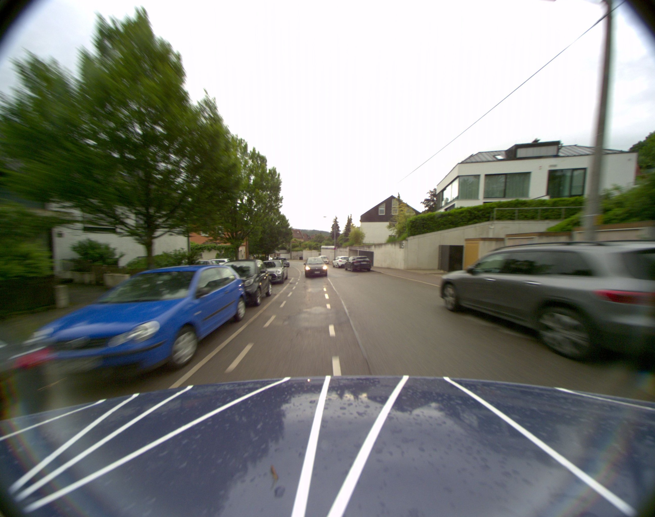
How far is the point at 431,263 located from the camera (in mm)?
19883

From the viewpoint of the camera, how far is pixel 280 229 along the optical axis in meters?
35.3

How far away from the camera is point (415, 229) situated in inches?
793

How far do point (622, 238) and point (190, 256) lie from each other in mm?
21068

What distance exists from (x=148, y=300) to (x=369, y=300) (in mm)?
6529

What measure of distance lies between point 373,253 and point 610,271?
25637mm

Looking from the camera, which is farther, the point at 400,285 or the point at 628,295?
the point at 400,285

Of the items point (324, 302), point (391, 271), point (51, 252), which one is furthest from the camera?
point (391, 271)

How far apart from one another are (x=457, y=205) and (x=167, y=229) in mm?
27064

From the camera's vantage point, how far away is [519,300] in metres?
3.93

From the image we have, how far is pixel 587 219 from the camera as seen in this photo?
6.49 m

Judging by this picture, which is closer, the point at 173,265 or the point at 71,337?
the point at 71,337

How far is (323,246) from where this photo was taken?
178 ft

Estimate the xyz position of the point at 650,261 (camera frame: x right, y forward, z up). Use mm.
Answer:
(3806, 2725, -1)

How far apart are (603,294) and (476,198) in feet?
86.6

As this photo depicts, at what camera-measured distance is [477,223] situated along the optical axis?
19117mm

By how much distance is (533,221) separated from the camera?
17394 millimetres

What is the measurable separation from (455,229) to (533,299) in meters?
17.4

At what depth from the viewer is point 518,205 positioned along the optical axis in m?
17.8

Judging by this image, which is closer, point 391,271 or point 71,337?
point 71,337

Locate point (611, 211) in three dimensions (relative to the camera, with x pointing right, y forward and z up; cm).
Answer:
(1578, 1282, 276)

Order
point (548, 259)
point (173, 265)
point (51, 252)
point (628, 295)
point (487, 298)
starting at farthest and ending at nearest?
point (173, 265) → point (51, 252) → point (487, 298) → point (548, 259) → point (628, 295)

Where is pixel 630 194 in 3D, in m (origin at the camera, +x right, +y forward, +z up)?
(16.12, 12.30, 3.54)
